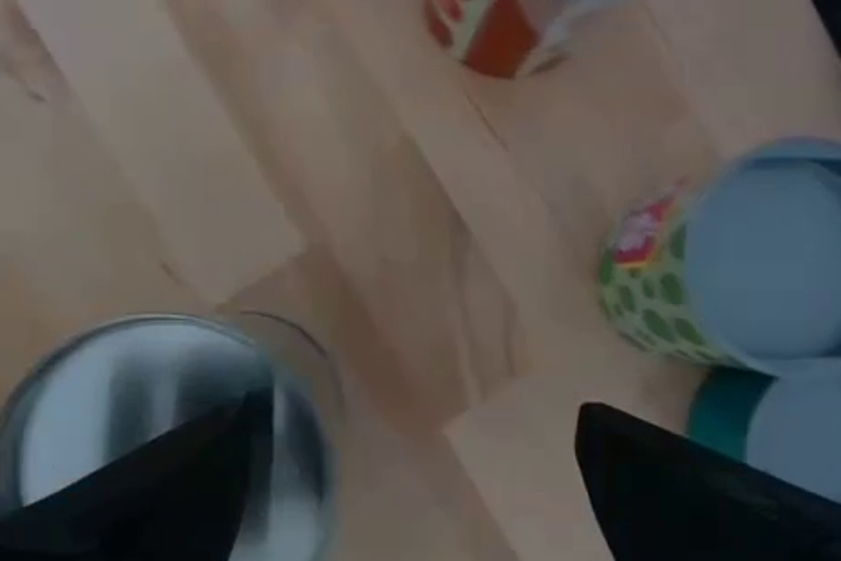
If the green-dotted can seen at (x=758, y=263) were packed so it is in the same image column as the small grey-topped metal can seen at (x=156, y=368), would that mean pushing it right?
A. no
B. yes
A
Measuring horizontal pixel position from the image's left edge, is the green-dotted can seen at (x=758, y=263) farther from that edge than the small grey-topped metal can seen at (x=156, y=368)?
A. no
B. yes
B
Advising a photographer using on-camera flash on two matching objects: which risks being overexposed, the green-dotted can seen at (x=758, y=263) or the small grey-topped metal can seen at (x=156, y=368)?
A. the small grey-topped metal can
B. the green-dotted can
A
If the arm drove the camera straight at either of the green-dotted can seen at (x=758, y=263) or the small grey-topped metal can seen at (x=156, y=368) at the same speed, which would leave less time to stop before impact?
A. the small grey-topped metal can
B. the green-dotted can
A
